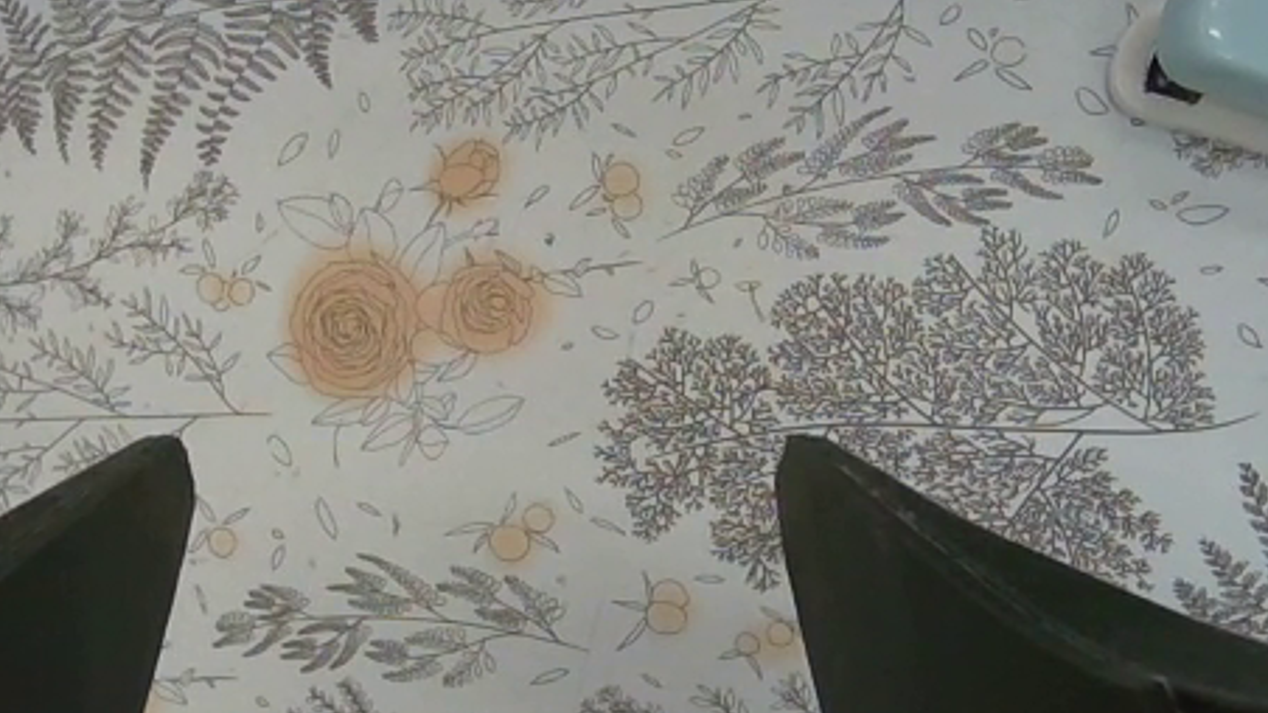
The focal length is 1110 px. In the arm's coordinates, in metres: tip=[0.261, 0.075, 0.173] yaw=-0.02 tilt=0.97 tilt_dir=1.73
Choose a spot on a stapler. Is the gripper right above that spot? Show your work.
Stapler: pixel (1260, 60)
Where the gripper would land: (635, 432)
Offset right in the image ≈ 0.138 m
Offset up in the image ≈ 0.080 m
Image right, in the arm's axes = (cos(yaw), sin(yaw)) = (cos(-0.02), sin(-0.02)) = (1.000, -0.020)
Image up, in the arm's axes = (-sin(yaw), cos(yaw)) = (0.020, 1.000)
Move = offset right · image right + offset up · image up = 0.138 · (1.000, -0.020) + 0.080 · (0.020, 1.000) = (0.140, 0.077) m
New position = tip + move = (0.261, 0.075) + (0.140, 0.077) = (0.401, 0.152) m
Distance to move = √(0.140² + 0.077²) = 0.160 m
Lined up (within 0.02 m)? 0.160 ≥ 0.02, so no
